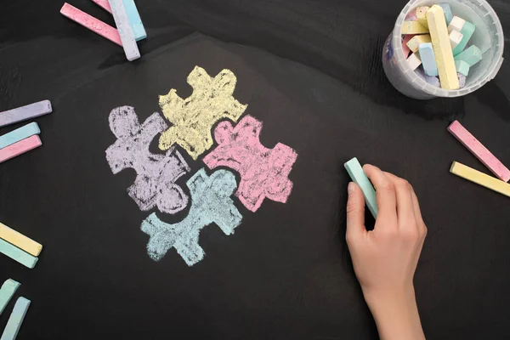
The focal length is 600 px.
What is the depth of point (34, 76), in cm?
72.2
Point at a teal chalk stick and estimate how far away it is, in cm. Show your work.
Location: (363, 184)
Edge pixels: (350, 160), (376, 217)
Size in pixels = √((376 - 350)² + (217 - 160)²) = 63 px
True size ≈ 7.4 cm
Depth = focal length · true size / size in pixels = 600 · 7.4 / 63 = 70.5 cm
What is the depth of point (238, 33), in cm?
73.2
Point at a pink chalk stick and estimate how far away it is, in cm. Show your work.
Location: (479, 150)
Edge pixels: (451, 124), (509, 178)
Size in pixels = √((509 - 451)² + (178 - 124)²) = 79 px
True size ≈ 9.7 cm
Depth = focal length · true size / size in pixels = 600 · 9.7 / 79 = 73.7 cm
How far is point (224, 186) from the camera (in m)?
0.72
